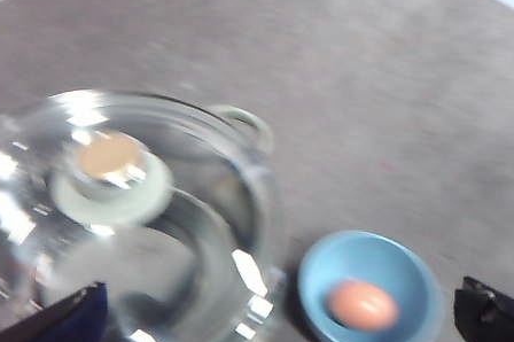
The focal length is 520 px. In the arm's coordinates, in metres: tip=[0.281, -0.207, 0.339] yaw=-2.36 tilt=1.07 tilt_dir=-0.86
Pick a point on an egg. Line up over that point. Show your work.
Egg: at (360, 304)
Spot straight below the gripper: below the image
Offset right in the image ≈ 0.109 m
Offset up in the image ≈ 0.165 m
Image right, in the arm's axes = (cos(yaw), sin(yaw)) = (cos(-2.36), sin(-2.36)) = (-0.710, -0.704)
Image up, in the arm's axes = (-sin(yaw), cos(yaw)) = (0.704, -0.710)
Move = offset right * image right + offset up * image up = 0.109 * (-0.710, -0.704) + 0.165 * (0.704, -0.710) = (0.039, -0.194) m
Target = tip + move = (0.281, -0.207) + (0.039, -0.194) = (0.320, -0.401) m
Distance to move = sqrt(0.039^2 + (-0.194)^2) = 0.198 m
Lined up before moving (within 0.02 m)? 0.198 >= 0.02, so no
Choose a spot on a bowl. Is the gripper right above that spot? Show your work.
Bowl: at (311, 284)
Spot straight below the gripper: below the image
Offset right in the image ≈ 0.064 m
Offset up in the image ≈ 0.181 m
Image right, in the arm's axes = (cos(yaw), sin(yaw)) = (cos(-2.36), sin(-2.36)) = (-0.710, -0.704)
Image up, in the arm's axes = (-sin(yaw), cos(yaw)) = (0.704, -0.710)
Move = offset right * image right + offset up * image up = 0.064 * (-0.710, -0.704) + 0.181 * (0.704, -0.710) = (0.082, -0.174) m
Target = tip + move = (0.281, -0.207) + (0.082, -0.174) = (0.363, -0.381) m
Distance to move = sqrt(0.082^2 + (-0.174)^2) = 0.192 m
Lined up (within 0.02 m)? 0.192 >= 0.02, so no
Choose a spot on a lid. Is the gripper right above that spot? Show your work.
Lid: at (13, 224)
Spot straight below the gripper: below the image
Offset right in the image ≈ -0.165 m
Offset up in the image ≈ 0.155 m
Image right, in the arm's axes = (cos(yaw), sin(yaw)) = (cos(-2.36), sin(-2.36)) = (-0.710, -0.704)
Image up, in the arm's axes = (-sin(yaw), cos(yaw)) = (0.704, -0.710)
Move = offset right * image right + offset up * image up = -0.165 * (-0.710, -0.704) + 0.155 * (0.704, -0.710) = (0.226, 0.006) m
Target = tip + move = (0.281, -0.207) + (0.226, 0.006) = (0.507, -0.201) m
Distance to move = sqrt(0.226^2 + 0.006^2) = 0.226 m
Lined up (within 0.02 m)? 0.226 >= 0.02, so no
